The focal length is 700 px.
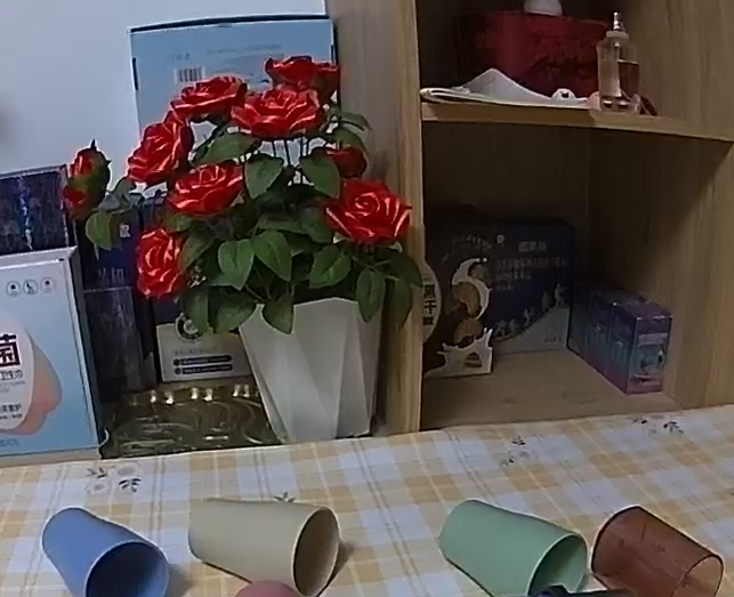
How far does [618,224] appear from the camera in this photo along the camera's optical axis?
1.046m

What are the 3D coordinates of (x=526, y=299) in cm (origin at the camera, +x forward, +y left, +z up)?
(106.4, -24.6, 0.2)

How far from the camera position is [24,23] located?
34.79 inches

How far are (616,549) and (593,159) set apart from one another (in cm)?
75.1

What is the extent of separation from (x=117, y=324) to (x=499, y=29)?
0.647m

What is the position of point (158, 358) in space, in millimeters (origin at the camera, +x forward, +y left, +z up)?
(953, 292, -83)

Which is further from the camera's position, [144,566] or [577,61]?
[577,61]

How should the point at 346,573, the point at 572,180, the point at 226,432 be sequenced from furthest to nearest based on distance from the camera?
the point at 572,180 > the point at 226,432 > the point at 346,573

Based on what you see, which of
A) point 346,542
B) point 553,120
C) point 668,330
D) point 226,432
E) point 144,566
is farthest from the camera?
point 668,330

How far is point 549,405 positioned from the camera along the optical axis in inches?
35.47

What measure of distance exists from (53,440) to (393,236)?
469 millimetres

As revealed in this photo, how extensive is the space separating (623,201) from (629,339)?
8.88 inches

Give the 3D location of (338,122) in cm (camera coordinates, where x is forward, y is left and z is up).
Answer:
(68.9, 2.4, 17.6)

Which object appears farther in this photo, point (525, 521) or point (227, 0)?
point (227, 0)

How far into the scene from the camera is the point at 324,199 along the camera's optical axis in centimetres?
63.4

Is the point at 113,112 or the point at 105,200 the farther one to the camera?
the point at 113,112

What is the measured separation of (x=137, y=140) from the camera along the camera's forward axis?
3.175 ft

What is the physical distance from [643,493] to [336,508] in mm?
311

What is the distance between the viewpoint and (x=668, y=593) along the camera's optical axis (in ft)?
1.420

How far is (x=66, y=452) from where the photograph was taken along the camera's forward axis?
2.514 ft

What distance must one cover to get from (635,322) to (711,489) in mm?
300

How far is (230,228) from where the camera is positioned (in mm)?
616

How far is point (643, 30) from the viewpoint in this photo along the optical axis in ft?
2.962
